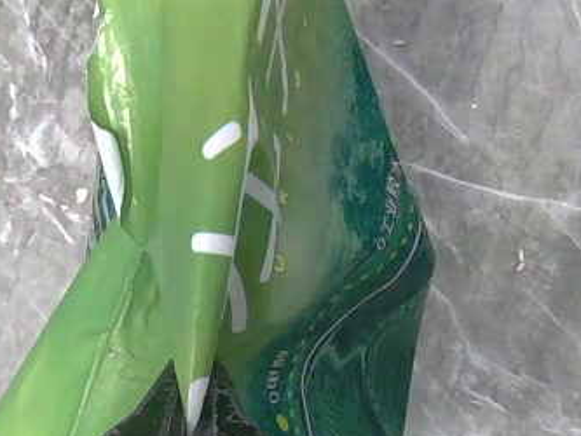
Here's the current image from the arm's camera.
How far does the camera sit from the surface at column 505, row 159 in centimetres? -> 29.7
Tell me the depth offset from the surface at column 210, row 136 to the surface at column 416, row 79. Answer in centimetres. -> 18.8
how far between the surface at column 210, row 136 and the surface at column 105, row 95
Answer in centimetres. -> 2.8
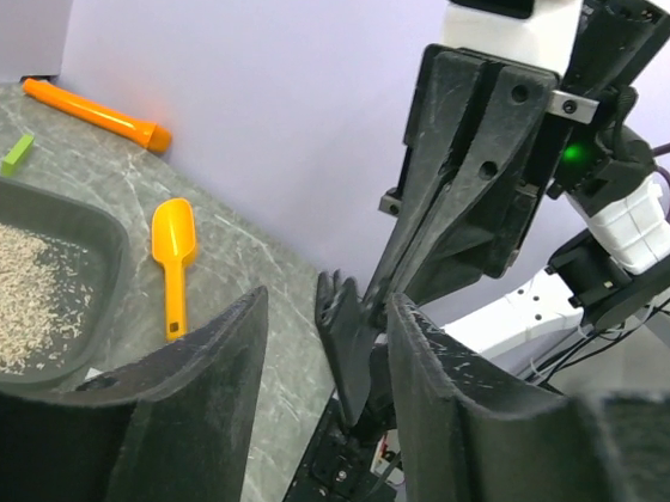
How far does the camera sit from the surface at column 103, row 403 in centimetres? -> 6.2
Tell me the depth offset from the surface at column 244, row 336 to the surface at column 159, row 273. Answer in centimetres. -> 53.3
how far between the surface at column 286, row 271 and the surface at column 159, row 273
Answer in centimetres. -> 21.0
